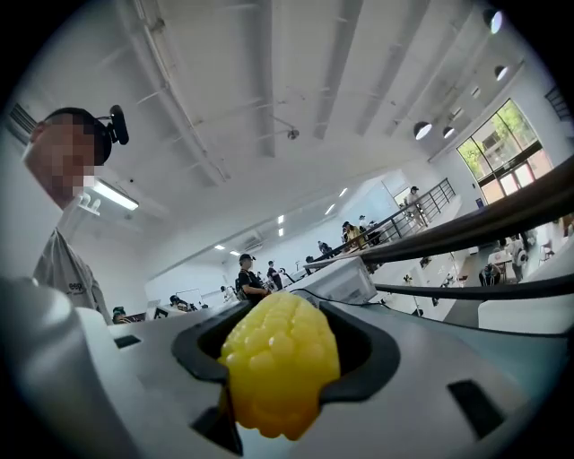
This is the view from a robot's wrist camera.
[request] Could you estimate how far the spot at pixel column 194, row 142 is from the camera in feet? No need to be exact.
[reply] ~5 feet
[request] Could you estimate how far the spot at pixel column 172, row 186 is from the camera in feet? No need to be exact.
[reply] ~7 feet
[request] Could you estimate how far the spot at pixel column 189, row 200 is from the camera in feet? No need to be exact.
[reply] ~9 feet
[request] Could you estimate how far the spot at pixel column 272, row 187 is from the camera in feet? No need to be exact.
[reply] ~9 feet
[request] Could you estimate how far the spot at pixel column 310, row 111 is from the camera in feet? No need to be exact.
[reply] ~8 feet
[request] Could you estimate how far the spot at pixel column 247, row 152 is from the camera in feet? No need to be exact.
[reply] ~8 feet
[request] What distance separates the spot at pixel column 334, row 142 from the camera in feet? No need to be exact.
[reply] ~11 feet
